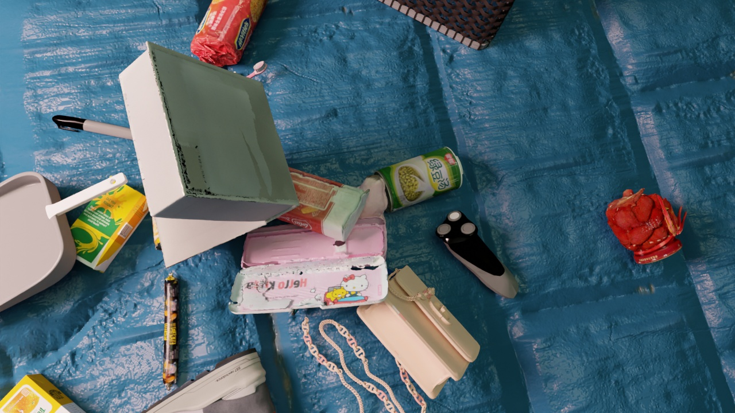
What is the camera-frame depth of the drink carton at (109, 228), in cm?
72.0
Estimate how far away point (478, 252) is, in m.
0.757
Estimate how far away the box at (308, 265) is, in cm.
69.9
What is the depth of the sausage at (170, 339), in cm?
70.8
